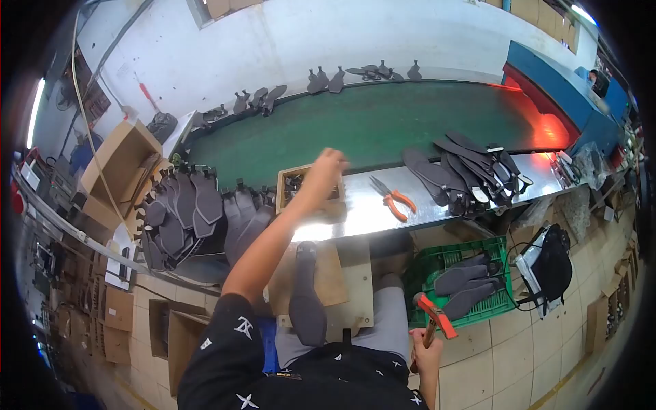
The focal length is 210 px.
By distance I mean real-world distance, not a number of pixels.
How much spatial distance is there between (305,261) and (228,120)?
3.025 feet

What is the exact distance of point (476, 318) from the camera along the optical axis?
0.540 metres

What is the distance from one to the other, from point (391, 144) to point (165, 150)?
1.232m

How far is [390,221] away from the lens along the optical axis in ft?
1.761

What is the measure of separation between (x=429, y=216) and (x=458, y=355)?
106.4 centimetres

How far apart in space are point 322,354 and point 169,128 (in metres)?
1.455

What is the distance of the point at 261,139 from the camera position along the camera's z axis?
82.3cm

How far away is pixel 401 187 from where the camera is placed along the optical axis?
0.563m

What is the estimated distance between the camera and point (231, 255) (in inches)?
19.89

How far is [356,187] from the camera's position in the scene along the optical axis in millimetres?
609

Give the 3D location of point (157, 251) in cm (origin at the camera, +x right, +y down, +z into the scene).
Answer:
(-50.8, 11.4, 44.6)

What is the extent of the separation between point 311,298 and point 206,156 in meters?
0.876

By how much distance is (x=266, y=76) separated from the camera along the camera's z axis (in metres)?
1.459

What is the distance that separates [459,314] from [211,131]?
1436 mm

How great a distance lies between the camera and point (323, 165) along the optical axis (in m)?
0.439

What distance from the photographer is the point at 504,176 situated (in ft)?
1.751

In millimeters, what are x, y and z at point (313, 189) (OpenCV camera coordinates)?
(-38, -45, 423)

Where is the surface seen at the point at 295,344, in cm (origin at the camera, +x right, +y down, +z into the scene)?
(-11.1, 40.2, 53.5)
